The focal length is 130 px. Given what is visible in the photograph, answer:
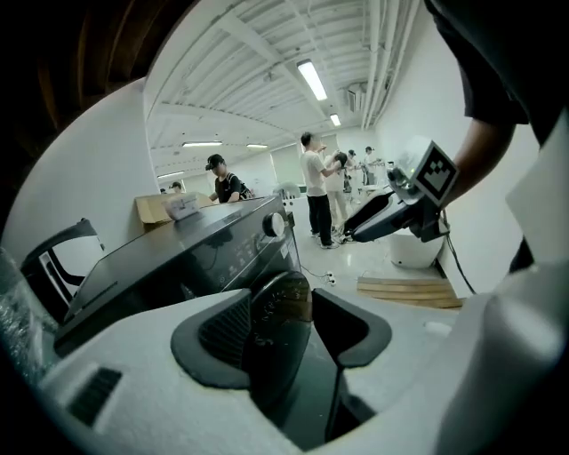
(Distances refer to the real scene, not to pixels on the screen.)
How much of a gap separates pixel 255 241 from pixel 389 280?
58.68 inches

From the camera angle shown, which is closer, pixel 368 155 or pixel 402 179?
pixel 402 179

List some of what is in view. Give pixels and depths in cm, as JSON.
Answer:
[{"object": "silver knob", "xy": [274, 225], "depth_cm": 34.9}]

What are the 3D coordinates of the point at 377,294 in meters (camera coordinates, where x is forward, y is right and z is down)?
(0.999, 0.843, 0.640)

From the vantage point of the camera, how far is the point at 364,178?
3904 mm

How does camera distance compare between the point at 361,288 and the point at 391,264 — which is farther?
the point at 391,264

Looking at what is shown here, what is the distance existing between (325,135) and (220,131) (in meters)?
3.85

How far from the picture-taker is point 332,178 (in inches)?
91.30

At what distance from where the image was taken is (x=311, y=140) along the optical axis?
166.9 centimetres

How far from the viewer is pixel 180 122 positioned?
1948 mm

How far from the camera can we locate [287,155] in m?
5.16

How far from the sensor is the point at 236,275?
24.2 centimetres

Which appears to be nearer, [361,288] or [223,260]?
[223,260]

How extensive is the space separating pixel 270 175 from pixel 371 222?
5.86 metres

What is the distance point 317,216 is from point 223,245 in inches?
71.99

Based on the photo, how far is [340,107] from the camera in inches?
111.37

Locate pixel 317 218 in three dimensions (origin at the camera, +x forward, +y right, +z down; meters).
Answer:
(1.958, 0.493, -0.094)

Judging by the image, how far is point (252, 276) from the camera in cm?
28.1
